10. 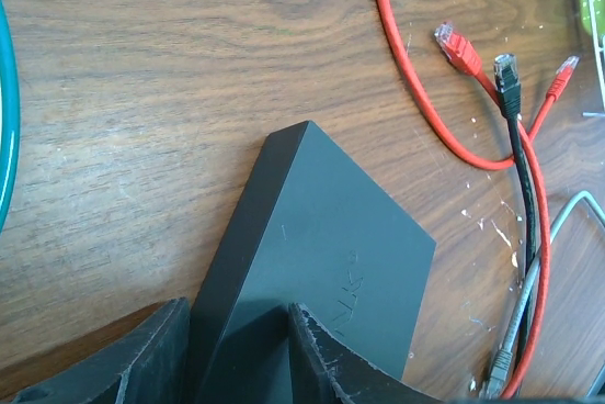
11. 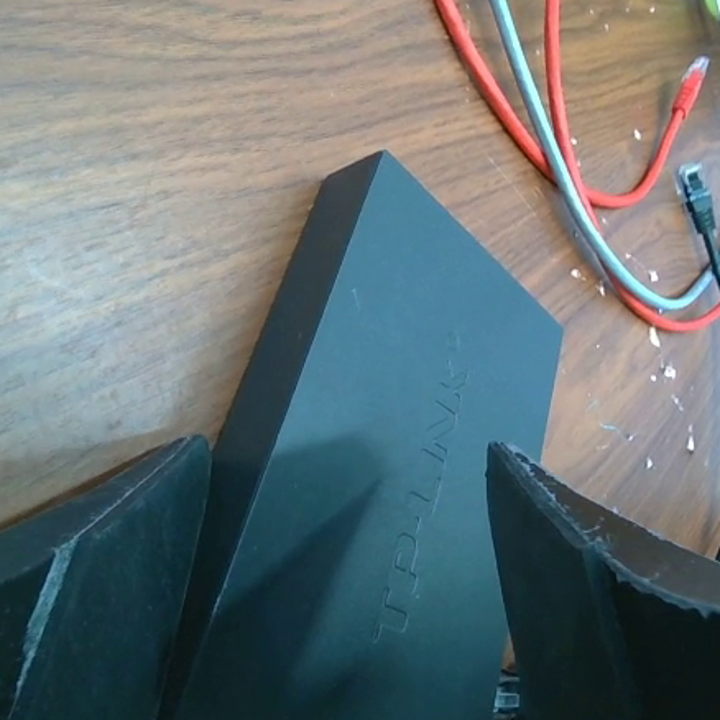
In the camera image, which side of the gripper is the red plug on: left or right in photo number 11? right
